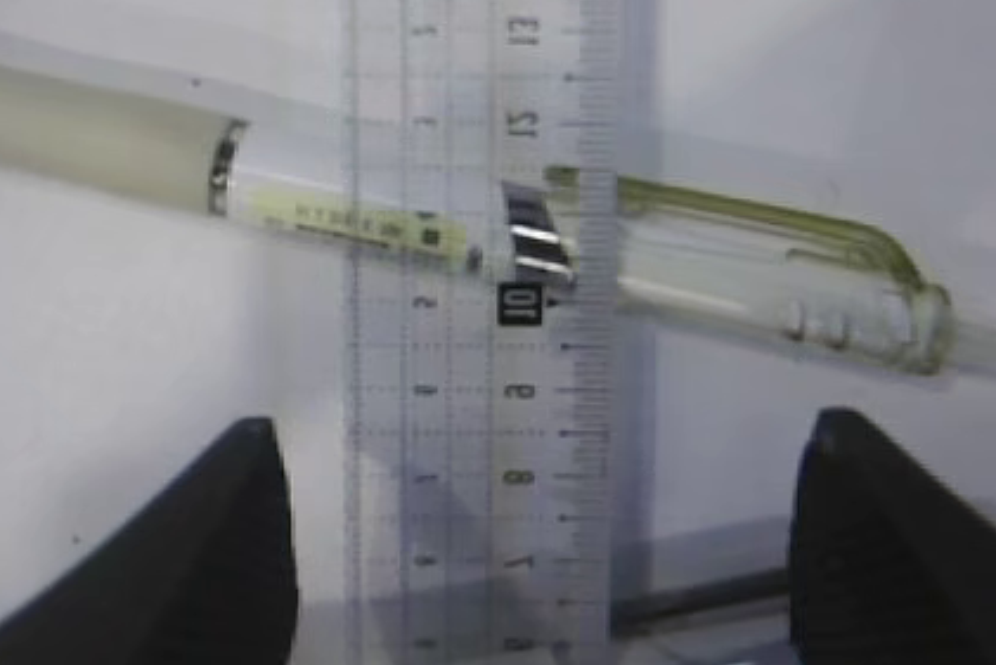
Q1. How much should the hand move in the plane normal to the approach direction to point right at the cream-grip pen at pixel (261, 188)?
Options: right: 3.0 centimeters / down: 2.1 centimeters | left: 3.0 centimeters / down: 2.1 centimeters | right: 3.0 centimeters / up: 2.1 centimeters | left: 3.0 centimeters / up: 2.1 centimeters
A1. left: 3.0 centimeters / up: 2.1 centimeters

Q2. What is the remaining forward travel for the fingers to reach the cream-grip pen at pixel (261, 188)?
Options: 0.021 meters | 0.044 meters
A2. 0.021 meters

